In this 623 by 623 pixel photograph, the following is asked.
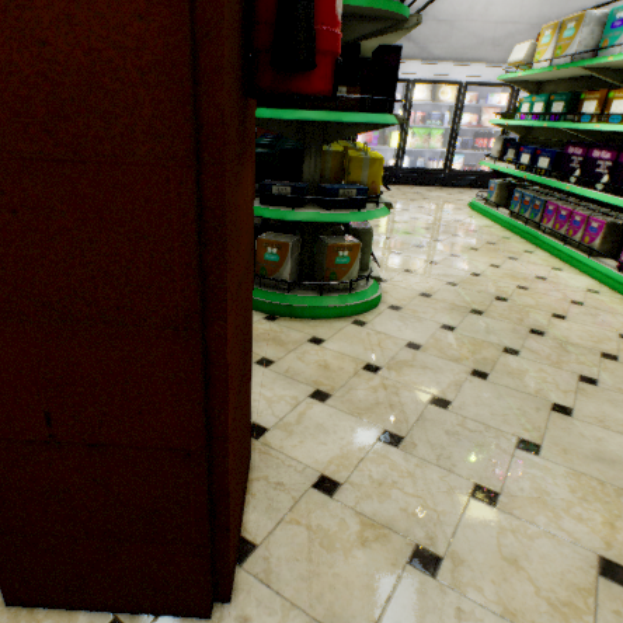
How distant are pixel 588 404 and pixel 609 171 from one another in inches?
121

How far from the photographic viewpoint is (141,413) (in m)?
0.96

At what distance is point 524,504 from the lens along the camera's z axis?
1777mm

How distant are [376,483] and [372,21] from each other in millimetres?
2730

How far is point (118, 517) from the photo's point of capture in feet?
3.56

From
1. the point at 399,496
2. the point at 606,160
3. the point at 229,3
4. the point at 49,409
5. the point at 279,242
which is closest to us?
the point at 229,3

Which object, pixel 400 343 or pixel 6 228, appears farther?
pixel 400 343

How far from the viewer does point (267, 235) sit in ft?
10.7

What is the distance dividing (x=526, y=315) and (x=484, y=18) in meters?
8.59

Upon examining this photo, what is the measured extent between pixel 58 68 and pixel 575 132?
587 centimetres

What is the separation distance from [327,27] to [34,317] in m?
0.84

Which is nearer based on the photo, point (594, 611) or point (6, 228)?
point (6, 228)

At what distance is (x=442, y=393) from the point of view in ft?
8.06

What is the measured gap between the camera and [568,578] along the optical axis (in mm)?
1496

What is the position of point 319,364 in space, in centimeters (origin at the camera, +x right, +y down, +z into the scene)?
(4, 31, 264)

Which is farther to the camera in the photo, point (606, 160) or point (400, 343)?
point (606, 160)

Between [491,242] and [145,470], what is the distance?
5446 mm

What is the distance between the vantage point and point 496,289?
4.07 meters

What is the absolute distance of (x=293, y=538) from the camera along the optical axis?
1531 mm

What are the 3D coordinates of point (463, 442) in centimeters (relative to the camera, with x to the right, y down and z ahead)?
(69, 61, 209)

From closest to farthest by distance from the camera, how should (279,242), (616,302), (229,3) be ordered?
(229,3) → (279,242) → (616,302)

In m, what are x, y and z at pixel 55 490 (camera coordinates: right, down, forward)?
(-0.63, 0.44, 1.05)

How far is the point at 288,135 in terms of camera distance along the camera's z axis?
10.3 ft
